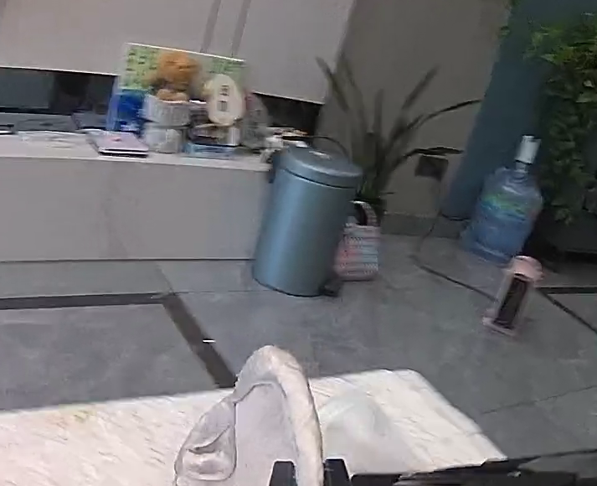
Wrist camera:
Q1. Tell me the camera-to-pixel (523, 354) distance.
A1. Roughly 1.89 m

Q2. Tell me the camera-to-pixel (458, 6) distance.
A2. Roughly 2.28 m

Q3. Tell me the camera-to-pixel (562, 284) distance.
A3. Roughly 2.67 m

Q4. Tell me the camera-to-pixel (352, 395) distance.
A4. Roughly 0.69 m

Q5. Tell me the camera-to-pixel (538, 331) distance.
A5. Roughly 2.10 m

